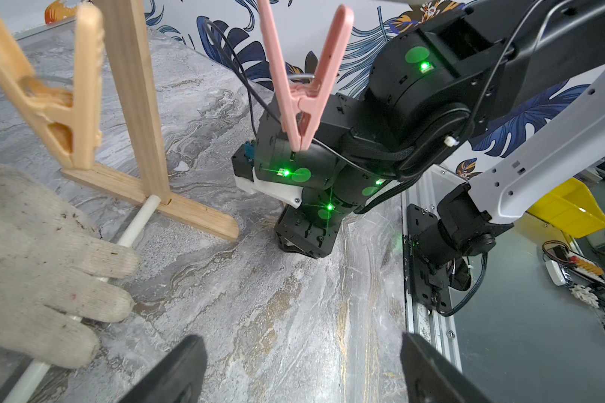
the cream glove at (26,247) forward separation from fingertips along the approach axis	8.7cm
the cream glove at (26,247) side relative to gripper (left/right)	left
